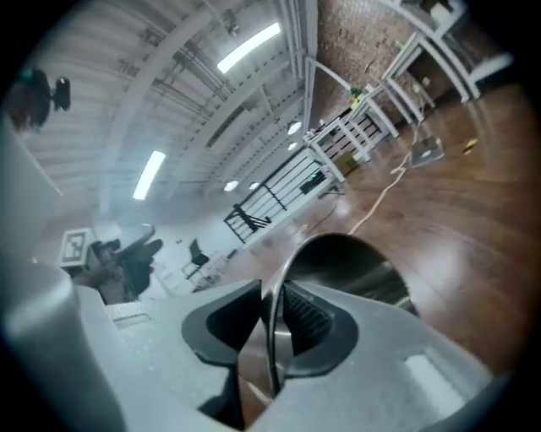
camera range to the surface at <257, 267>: 1.25 m
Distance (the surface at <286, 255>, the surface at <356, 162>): 2.01 m
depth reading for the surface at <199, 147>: 2.57 m
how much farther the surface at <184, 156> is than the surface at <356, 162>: 0.79 m
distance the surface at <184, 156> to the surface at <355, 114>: 3.78 m
